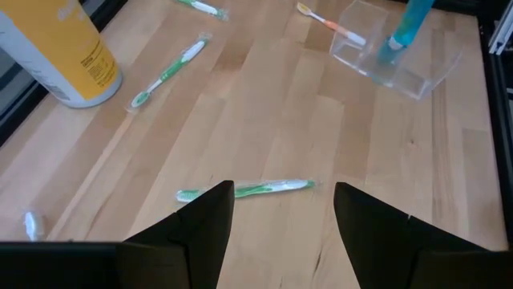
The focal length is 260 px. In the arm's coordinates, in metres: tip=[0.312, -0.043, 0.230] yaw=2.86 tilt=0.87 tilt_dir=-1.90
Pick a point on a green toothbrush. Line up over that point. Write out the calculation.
Green toothbrush: pixel (141, 99)
Spot straight below the gripper: (257, 260)
Offset right in the picture ≈ -0.187 m
Offset up in the picture ≈ 0.236 m
Picture right, in the arm's axes = (cos(yaw), sin(yaw)) = (cos(2.86), sin(2.86)) = (-0.961, 0.278)
Picture up, in the arm's axes = (-sin(yaw), cos(yaw)) = (-0.278, -0.961)
Move = offset right × picture right + offset up × picture up = -0.187 × (-0.961, 0.278) + 0.236 × (-0.278, -0.961) = (0.114, -0.279) m
Target = tip + move = (0.312, -0.043) + (0.114, -0.279) = (0.426, -0.322) m
Length of the move = √(0.114² + (-0.279)²) = 0.301 m
Lined up before moving (within 0.02 m)? 0.301 ≥ 0.02, so no
